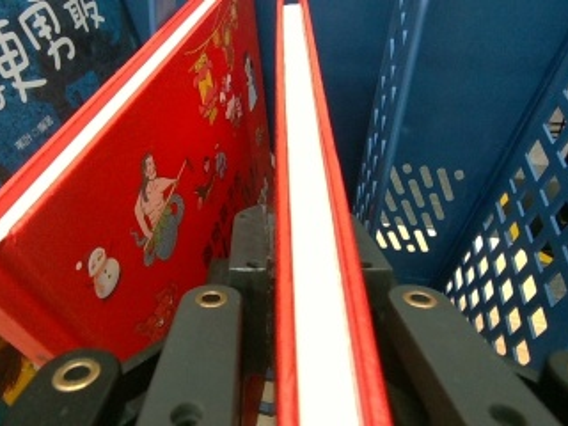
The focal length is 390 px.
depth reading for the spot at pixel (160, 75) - 9.4 centimeters.
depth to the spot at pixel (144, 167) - 10.1 centimeters.
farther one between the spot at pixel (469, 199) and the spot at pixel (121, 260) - The spot at pixel (469, 199).
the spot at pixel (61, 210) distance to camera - 6.4 centimeters.
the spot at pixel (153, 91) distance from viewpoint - 9.4 centimeters.
